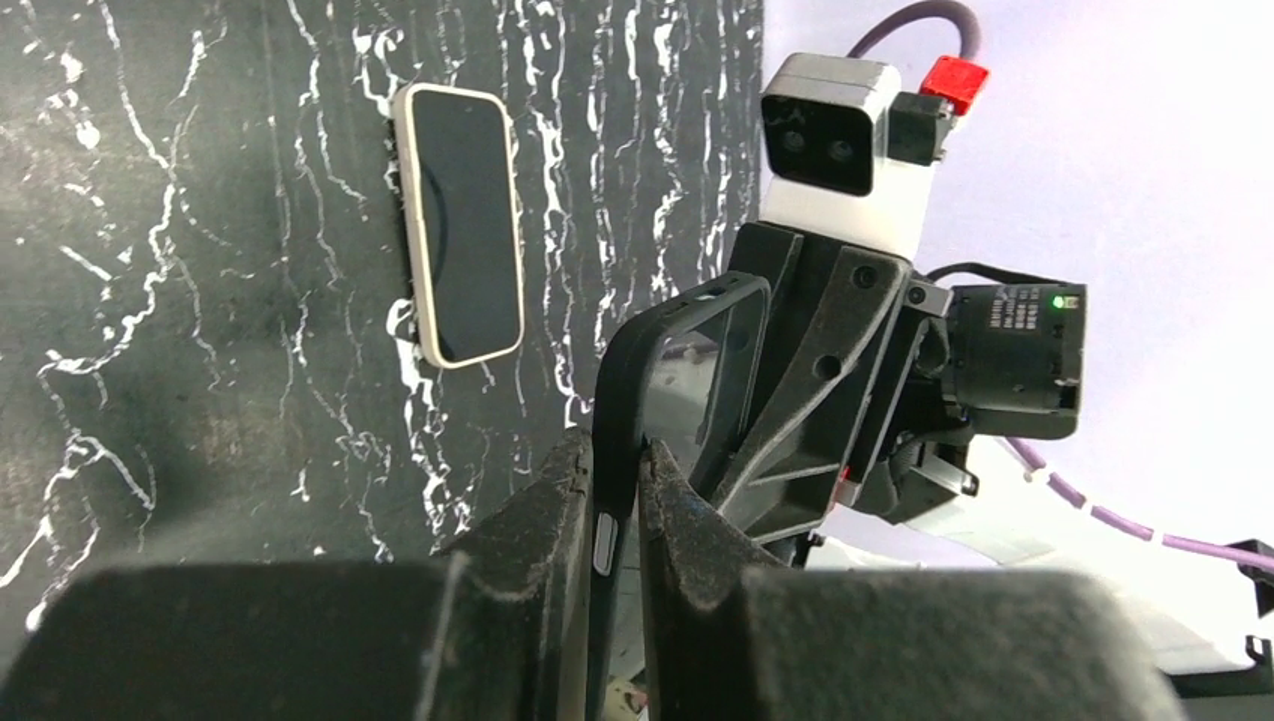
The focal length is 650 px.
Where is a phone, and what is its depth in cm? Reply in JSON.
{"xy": [452, 123], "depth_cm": 34.9}
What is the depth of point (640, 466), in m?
0.122
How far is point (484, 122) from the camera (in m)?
0.369
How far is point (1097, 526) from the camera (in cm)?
34.7
